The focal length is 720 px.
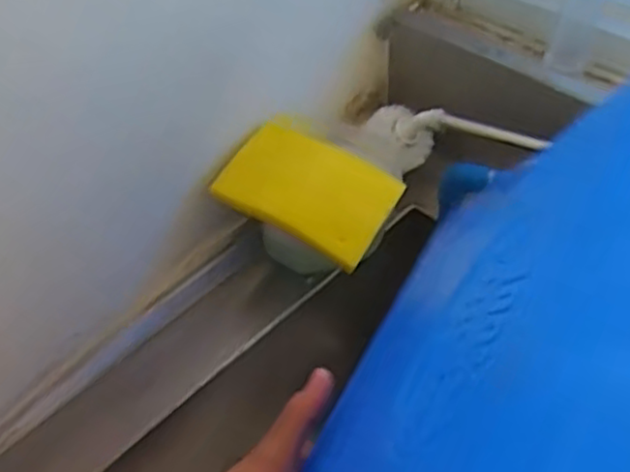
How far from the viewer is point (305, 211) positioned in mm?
657

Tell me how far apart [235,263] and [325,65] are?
231mm

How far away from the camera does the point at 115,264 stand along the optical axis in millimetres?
615

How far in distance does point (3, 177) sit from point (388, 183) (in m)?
0.338

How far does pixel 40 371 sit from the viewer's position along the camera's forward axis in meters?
0.609

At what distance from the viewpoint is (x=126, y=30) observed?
0.488 m

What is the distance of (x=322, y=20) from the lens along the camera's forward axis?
0.721 meters

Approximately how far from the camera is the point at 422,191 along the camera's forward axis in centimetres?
76.8

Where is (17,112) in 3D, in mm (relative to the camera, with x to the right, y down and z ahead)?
(-178, -74, 425)

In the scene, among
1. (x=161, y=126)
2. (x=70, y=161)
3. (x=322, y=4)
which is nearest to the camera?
(x=70, y=161)

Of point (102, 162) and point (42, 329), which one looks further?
point (42, 329)

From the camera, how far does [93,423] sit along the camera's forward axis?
24.91 inches

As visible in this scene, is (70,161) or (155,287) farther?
(155,287)

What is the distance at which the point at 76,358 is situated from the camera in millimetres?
631

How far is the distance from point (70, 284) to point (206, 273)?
15.2 centimetres

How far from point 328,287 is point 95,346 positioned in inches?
8.80

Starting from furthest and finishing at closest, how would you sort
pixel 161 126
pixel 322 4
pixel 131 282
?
pixel 322 4, pixel 131 282, pixel 161 126

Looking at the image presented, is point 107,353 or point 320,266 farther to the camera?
point 320,266

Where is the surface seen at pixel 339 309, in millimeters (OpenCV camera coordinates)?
(24, 73, 730)

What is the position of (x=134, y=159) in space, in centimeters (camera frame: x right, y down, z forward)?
(-14.3, -6.1, 56.5)

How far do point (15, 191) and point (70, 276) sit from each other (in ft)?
0.403

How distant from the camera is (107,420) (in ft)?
2.093

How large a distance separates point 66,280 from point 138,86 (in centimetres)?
16.9
